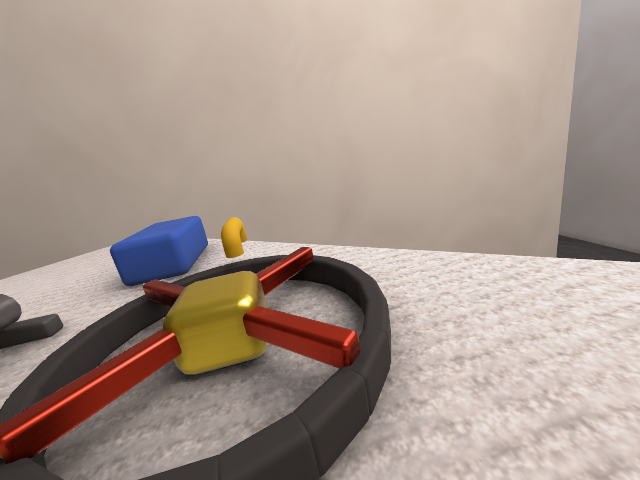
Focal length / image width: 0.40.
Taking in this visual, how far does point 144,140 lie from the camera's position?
885 mm

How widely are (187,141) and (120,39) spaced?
323 mm

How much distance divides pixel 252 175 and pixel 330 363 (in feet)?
3.101

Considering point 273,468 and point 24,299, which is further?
point 24,299

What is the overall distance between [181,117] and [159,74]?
0.434ft

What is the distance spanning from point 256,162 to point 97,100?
0.504m

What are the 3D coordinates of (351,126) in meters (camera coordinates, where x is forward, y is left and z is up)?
(0.995, -0.116, 0.419)

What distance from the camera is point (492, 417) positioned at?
99mm

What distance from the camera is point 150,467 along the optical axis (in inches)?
4.04

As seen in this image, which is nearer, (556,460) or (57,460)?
(556,460)

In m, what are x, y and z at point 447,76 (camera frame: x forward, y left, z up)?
(1.013, -0.479, 0.615)

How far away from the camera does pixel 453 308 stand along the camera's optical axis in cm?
16.4

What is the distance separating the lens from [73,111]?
83.0 centimetres

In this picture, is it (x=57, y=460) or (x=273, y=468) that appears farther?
(x=57, y=460)

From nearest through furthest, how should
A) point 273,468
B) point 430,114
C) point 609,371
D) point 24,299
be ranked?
1. point 273,468
2. point 609,371
3. point 24,299
4. point 430,114

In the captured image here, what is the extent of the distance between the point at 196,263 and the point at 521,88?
137.1 centimetres

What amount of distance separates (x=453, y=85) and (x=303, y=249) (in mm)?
1131

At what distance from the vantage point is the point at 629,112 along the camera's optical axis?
1432 mm

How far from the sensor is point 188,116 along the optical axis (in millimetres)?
890

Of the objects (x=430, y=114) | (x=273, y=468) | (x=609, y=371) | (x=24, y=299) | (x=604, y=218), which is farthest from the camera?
(x=604, y=218)

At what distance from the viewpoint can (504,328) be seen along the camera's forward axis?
0.141 meters

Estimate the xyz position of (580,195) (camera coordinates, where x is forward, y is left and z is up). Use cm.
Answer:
(174.6, -168.8, 28.8)

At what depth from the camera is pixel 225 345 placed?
13.8cm
